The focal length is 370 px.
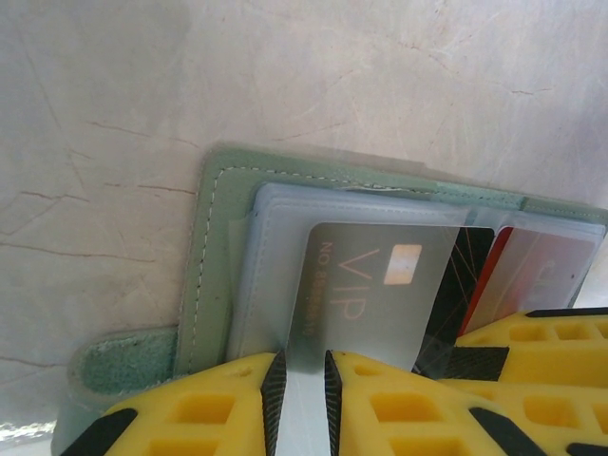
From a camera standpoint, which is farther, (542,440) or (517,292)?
(517,292)

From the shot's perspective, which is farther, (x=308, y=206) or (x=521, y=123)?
(x=521, y=123)

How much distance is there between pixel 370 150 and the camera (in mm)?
87

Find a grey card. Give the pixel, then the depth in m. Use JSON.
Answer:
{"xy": [366, 294], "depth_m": 0.095}

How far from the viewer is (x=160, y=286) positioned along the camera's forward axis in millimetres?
77

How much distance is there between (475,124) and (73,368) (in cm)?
11.1

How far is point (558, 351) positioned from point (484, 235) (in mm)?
39

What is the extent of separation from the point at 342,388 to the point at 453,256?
55 mm

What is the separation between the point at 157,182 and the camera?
6.9 centimetres

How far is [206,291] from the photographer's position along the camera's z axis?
80 mm

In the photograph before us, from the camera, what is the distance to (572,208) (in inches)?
5.34

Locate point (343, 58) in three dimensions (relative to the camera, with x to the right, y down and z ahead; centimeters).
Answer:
(0.9, -3.5, 7.6)

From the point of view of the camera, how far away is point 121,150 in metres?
0.064

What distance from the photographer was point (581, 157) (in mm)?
128

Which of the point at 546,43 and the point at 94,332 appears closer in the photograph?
the point at 94,332

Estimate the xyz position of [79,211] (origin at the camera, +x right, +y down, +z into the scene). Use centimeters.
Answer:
(-3.8, -0.3, 6.5)

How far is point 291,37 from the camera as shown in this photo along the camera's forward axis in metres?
0.069

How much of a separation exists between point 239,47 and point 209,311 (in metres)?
0.053
